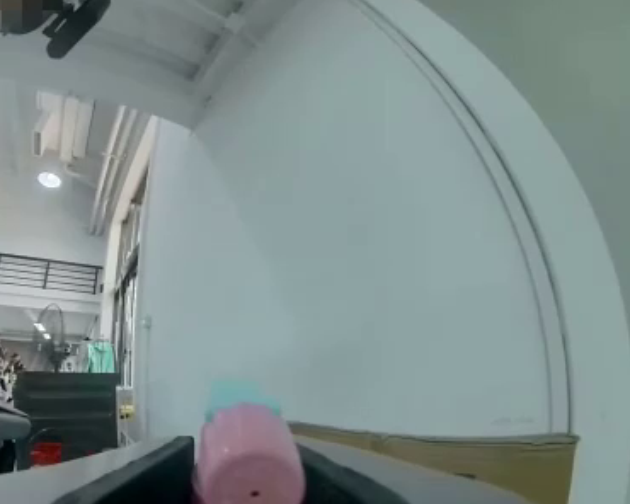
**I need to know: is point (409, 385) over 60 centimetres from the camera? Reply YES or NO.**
NO

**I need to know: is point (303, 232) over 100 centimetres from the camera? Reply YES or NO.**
NO

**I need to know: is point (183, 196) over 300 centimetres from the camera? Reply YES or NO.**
NO

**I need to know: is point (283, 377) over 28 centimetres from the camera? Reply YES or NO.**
YES

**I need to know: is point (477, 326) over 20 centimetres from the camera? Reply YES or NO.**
YES

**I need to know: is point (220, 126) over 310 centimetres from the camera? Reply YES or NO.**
NO

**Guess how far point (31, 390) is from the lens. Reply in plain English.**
54.4 centimetres.

